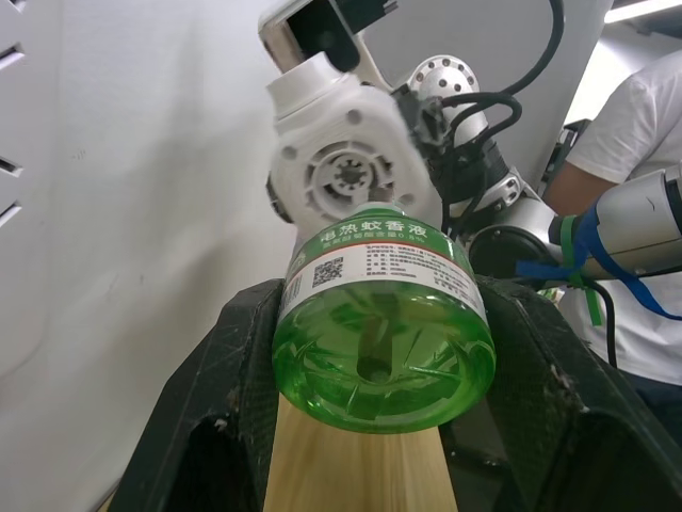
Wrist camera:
what depth is the green bottle at
[cm] Return JSON.
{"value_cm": 7.9}
what depth is the white cap at (313, 77) at
[cm] Return JSON.
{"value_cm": 15.5}
what depth is the white shirt at
[cm] Return JSON.
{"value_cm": 74.4}
The green bottle less wide than 7 cm? Return JSON.
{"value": true}
